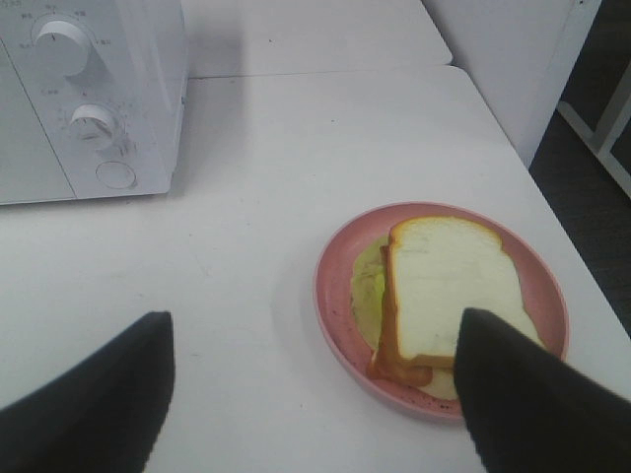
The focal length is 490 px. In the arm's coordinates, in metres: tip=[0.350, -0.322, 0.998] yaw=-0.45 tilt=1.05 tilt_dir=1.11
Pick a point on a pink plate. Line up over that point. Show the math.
Pink plate: at (544, 303)
Where the gripper would land: below the picture
Gap right in the picture ≈ 0.206 m
Gap up in the picture ≈ 0.156 m
Picture right, in the arm's axes = (cos(yaw), sin(yaw)) = (cos(-0.45), sin(-0.45)) = (0.900, -0.435)
Picture up, in the arm's axes = (-sin(yaw), cos(yaw)) = (0.435, 0.900)
Move = gap right × picture right + gap up × picture up = 0.206 × (0.900, -0.435) + 0.156 × (0.435, 0.900) = (0.253, 0.051) m
Goal = tip + move = (0.350, -0.322) + (0.253, 0.051) = (0.603, -0.271) m
Distance to move = √(0.253² + 0.051²) = 0.258 m
Lined up before moving (within 0.02 m)? 0.258 ≥ 0.02, so no
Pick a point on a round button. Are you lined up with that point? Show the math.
Round button: at (62, 44)
Where the gripper would land: below the picture
Gap right in the picture ≈ -0.181 m
Gap up in the picture ≈ 0.285 m
Picture right, in the arm's axes = (cos(yaw), sin(yaw)) = (cos(-0.45), sin(-0.45)) = (0.900, -0.435)
Picture up, in the arm's axes = (-sin(yaw), cos(yaw)) = (0.435, 0.900)
Move = gap right × picture right + gap up × picture up = -0.181 × (0.900, -0.435) + 0.285 × (0.435, 0.900) = (-0.039, 0.335) m
Goal = tip + move = (0.350, -0.322) + (-0.039, 0.335) = (0.311, 0.013) m
Distance to move = √((-0.039)² + 0.335²) = 0.337 m
Lined up (within 0.02 m)? 0.337 ≥ 0.02, so no
